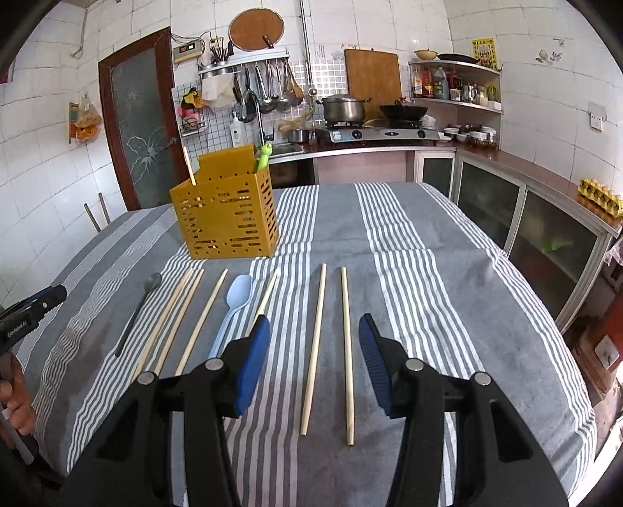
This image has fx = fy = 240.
<question>is pixel column 135, row 140 more distant from the lens than pixel column 206, row 220</question>
<answer>yes</answer>
<question>Camera distance of pixel column 275, row 101 (centimeters)?</question>
<answer>approx. 128.0cm</answer>
<question>How far back from the lens is pixel column 488, row 142 (centimeters)?</question>
<answer>approx. 121.8cm</answer>
<question>From the camera, how far is pixel column 281, row 397 (centimeters)?</question>
<answer>approx. 18.3cm</answer>
